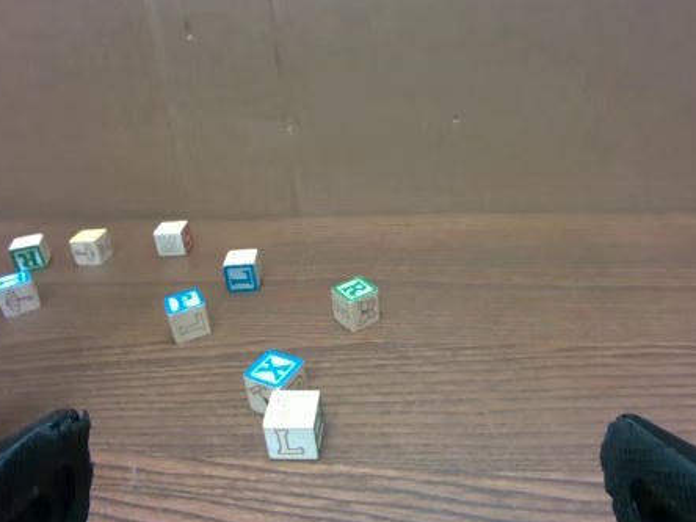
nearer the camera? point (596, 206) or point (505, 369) point (505, 369)
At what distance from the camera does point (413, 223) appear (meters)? 0.600
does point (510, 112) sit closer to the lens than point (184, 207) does yes
